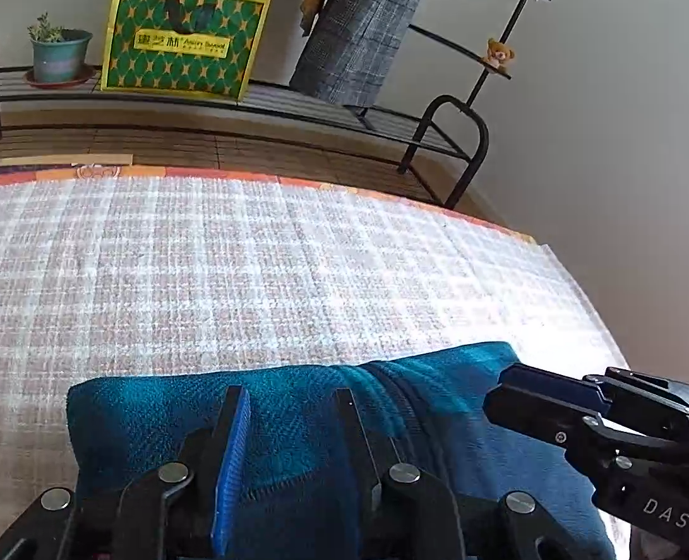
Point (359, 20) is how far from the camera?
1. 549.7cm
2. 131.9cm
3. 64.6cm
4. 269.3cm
3. 64.6cm
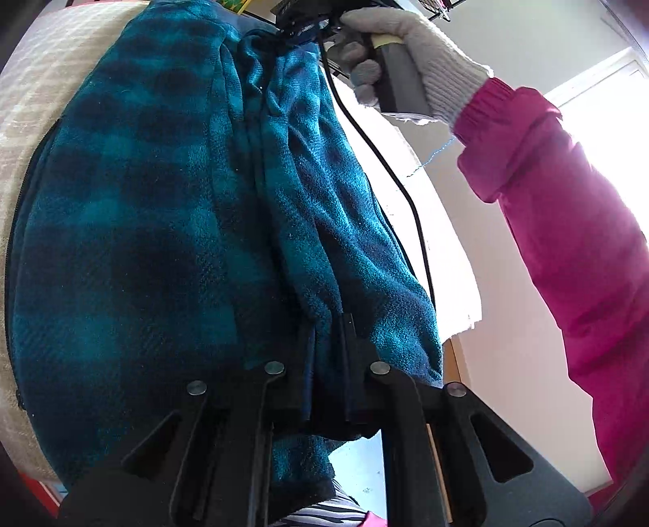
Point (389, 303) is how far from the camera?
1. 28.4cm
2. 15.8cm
2. 15.8cm
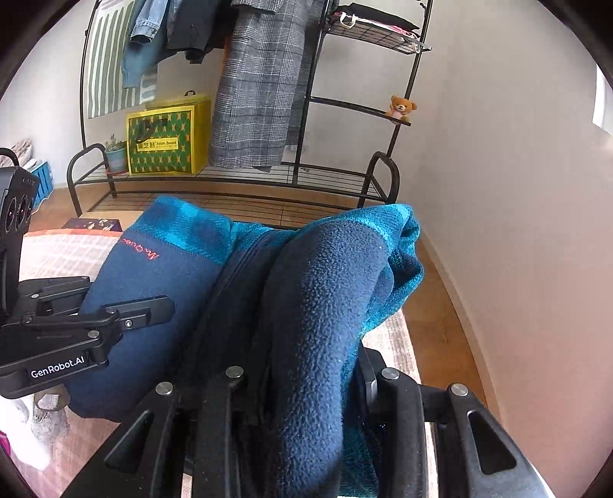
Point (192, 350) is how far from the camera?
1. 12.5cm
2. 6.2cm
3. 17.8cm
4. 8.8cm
1. 12.5cm
